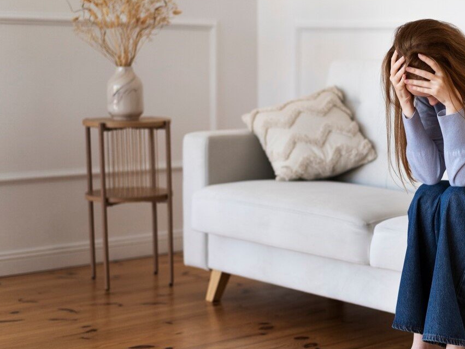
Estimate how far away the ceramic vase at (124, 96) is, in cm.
352.0
